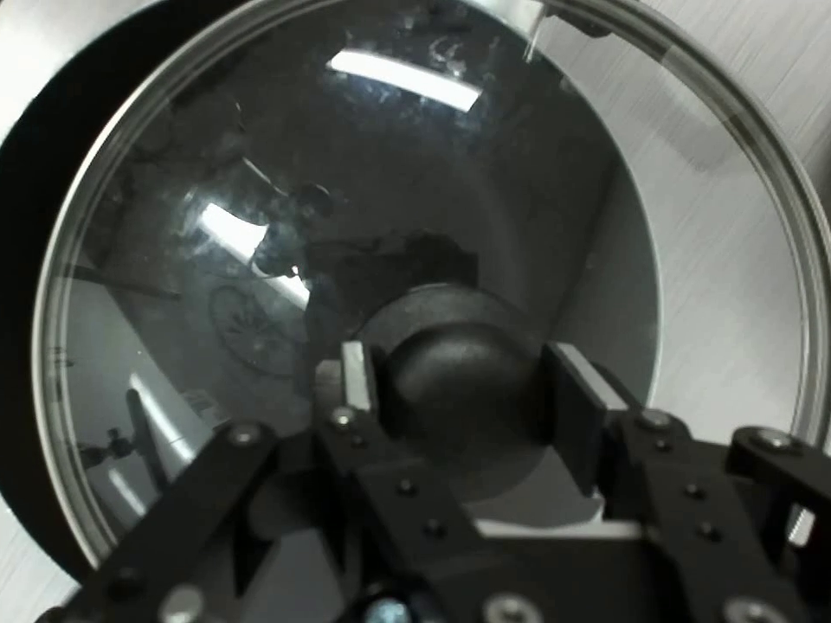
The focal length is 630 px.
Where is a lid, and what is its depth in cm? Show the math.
Position in the image: (373, 148)
Opposite edges: (38, 303), (805, 178)
Apparent size = √((805 - 38)² + (303 - 178)²) = 777 px
Actual size ≈ 24.8 cm
Depth = focal length × actual size / apparent size = 630 × 24.8 / 777 = 20.1 cm
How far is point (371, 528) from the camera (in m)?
0.096
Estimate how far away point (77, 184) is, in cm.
20.2
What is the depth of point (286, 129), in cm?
20.4
